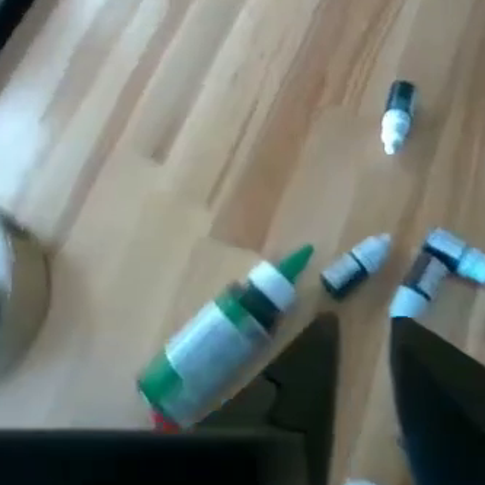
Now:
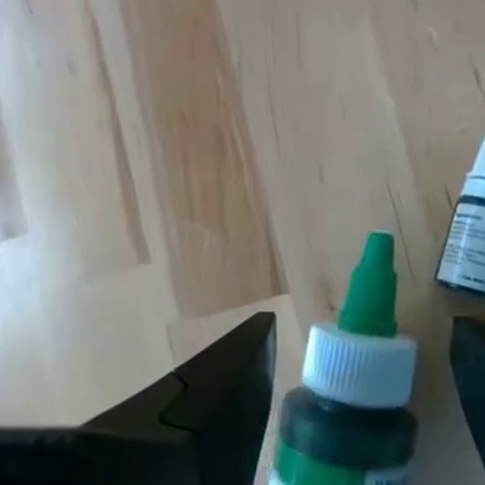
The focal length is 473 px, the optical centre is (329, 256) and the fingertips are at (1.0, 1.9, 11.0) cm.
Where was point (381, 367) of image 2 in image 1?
[280, 287]
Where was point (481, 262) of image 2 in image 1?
[340, 277]
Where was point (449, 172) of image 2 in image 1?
[352, 243]
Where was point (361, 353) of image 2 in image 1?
[277, 278]
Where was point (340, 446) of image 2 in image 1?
[250, 303]
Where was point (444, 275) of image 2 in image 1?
[324, 274]
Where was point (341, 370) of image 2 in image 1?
[266, 279]
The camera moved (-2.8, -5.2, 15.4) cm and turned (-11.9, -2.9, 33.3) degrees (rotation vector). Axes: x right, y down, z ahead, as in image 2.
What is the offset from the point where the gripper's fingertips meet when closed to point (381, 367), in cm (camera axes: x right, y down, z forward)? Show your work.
In image 1: (280, 287)
Lens distortion: small
With the camera's turn undone = (280, 287) rotated by (11.9, 2.9, -33.3) degrees = (300, 209)
Shift in y = 209 - 367 = -158 px
Pixels from centre = 209 - 256 = -47 px
Depth = (focal length · move down - pixels from centre · move ahead) / shift = (473 · (-5.2) - (-47) · 15.4) / (-158) = (-2459.6 - (-723.8)) / (-158) = -1735.8 / (-158) = 11.0 cm
Right of the camera = (x - centre x) · depth / focal length = (381 - 329) · 11.0 / 473 = 1.2 cm
Down from the camera = (y - centre y) · depth / focal length = (367 - 256) · 11.0 / 473 = 2.6 cm
Offset = (right, down, depth) - fingertips = (1.2, 2.6, 11.0) - (1.0, 1.9, 11.0) = (0.2, 0.7, 0.0) cm
Is that point where the fingertips would close? yes
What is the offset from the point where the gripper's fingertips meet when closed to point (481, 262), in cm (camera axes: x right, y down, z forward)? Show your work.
In image 1: (340, 277)
Lens distortion: small
With the camera's turn undone = (340, 277) rotated by (11.9, 2.9, -33.3) degrees = (345, 167)
Shift in x = 345 - 481 = -136 px
Pixels from centre = 345 - 329 = 16 px
Depth = (focal length · move right - pixels from centre · move ahead) / shift = (473 · (-2.8) - 16 · 15.4) / (-136) = (-1324.4 - 246.4) / (-136) = -1570.8 / (-136) = 11.5 cm
Right of the camera = (x - centre x) · depth / focal length = (481 - 329) · 11.5 / 473 = 3.7 cm
Down from the camera = (y - centre y) · depth / focal length = (262 - 256) · 11.5 / 473 = 0.1 cm
Offset = (right, down, depth) - fingertips = (3.7, 0.1, 11.5) - (1.0, 1.9, 11.0) = (2.7, -1.8, 0.5) cm
Is that point where the fingertips would close? maybe
